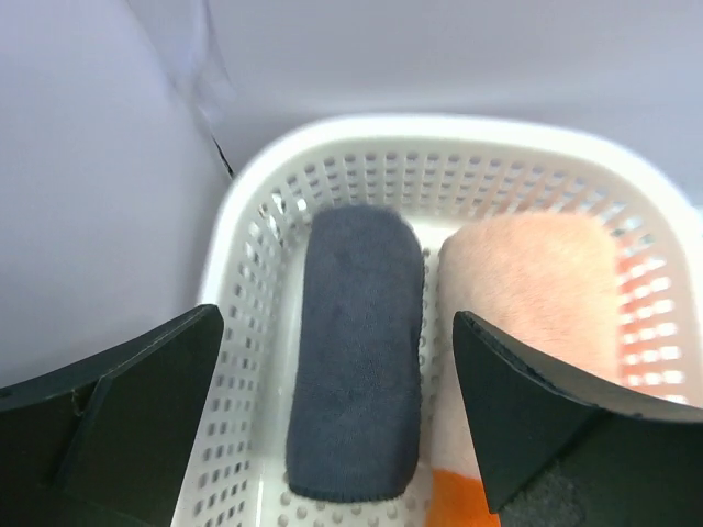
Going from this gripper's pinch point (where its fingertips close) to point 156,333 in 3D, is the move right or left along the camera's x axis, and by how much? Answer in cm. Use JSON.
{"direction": "left", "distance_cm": 4.7}

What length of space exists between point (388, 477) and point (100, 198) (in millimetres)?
176

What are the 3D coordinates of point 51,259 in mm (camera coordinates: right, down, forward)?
(-91, -3, 130)

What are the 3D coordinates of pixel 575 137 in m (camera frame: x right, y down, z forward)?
(0.111, -0.064, 0.210)

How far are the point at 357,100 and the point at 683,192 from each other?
231 millimetres

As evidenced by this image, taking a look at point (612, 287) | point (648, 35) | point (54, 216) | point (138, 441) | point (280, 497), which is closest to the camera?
point (138, 441)

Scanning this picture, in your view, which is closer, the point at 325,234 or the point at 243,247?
the point at 243,247

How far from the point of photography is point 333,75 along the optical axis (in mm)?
191

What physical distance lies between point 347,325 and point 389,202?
84 millimetres

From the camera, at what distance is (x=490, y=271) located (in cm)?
21.3

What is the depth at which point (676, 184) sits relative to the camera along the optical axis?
27.3cm

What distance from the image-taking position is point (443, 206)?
266 millimetres

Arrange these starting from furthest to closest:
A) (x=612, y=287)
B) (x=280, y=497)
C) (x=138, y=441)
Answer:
(x=280, y=497)
(x=612, y=287)
(x=138, y=441)

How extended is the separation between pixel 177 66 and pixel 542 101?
0.167m

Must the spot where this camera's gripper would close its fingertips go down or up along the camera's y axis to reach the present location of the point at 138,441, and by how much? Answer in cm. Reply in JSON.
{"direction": "down", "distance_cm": 2.1}

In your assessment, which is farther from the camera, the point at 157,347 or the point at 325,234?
the point at 325,234

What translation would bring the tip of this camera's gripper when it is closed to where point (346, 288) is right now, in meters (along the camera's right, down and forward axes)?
(0.004, -0.007, 0.082)

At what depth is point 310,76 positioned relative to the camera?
191mm

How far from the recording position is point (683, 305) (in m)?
0.201

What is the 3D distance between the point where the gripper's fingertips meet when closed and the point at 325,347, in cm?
8.0

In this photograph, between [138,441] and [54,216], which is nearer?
[138,441]

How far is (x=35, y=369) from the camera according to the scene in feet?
0.422

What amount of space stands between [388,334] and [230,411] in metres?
0.089

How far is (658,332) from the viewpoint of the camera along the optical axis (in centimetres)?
20.8

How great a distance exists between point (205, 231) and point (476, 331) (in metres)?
0.166

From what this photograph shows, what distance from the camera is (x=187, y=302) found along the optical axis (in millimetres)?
220

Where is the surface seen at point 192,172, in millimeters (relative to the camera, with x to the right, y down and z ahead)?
(-80, -49, 220)
